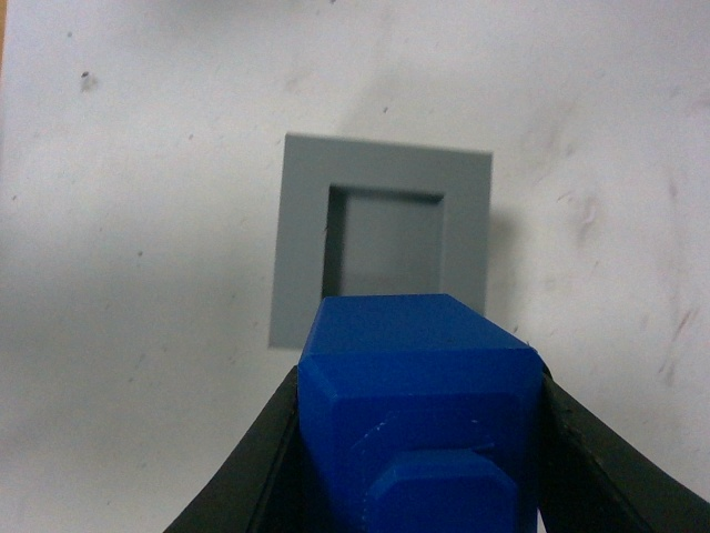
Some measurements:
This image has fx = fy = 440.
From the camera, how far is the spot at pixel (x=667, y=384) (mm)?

The camera is 268 mm from the spot at pixel (x=667, y=384).

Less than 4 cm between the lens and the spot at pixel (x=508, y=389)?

No

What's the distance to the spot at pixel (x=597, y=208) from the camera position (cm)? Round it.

Approximately 27 cm.

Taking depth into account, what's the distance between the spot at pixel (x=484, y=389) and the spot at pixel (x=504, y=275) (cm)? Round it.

About 21 cm apart.

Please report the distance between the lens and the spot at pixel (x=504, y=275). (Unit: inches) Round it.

Roughly 11 in.

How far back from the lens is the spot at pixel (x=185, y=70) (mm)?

266 mm or so.

